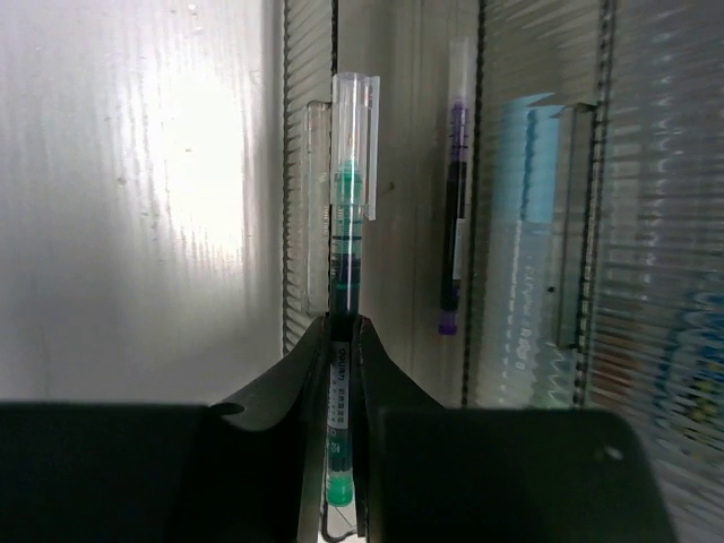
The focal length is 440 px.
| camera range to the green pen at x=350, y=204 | 5.9 inches. |
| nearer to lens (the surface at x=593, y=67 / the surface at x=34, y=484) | The surface at x=34, y=484. |
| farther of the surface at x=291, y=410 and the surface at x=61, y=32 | The surface at x=61, y=32. |
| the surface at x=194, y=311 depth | 7.1 inches. |
